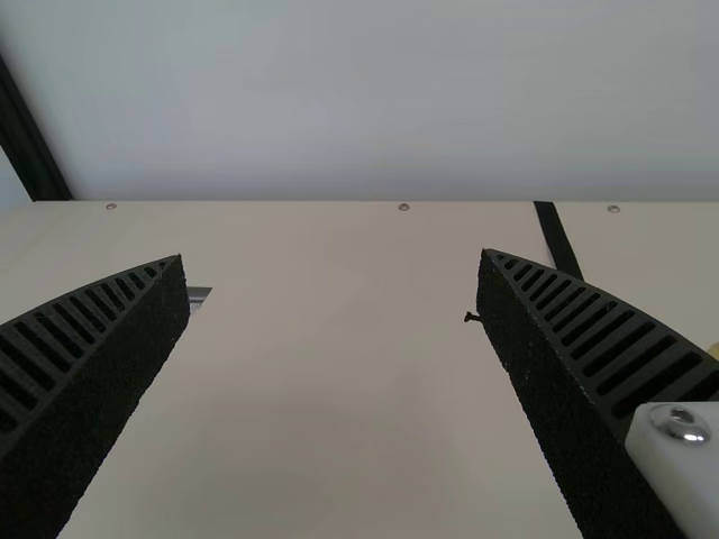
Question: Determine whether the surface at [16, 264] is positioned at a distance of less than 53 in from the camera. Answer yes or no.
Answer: Yes.

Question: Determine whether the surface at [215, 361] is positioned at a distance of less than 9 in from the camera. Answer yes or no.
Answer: No.

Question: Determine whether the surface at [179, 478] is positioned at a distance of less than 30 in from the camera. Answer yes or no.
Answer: Yes.

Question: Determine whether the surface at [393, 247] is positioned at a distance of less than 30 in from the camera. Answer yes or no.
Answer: Yes.

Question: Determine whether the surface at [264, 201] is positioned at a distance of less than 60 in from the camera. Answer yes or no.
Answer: Yes.

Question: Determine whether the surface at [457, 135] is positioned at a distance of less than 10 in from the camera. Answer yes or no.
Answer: No.

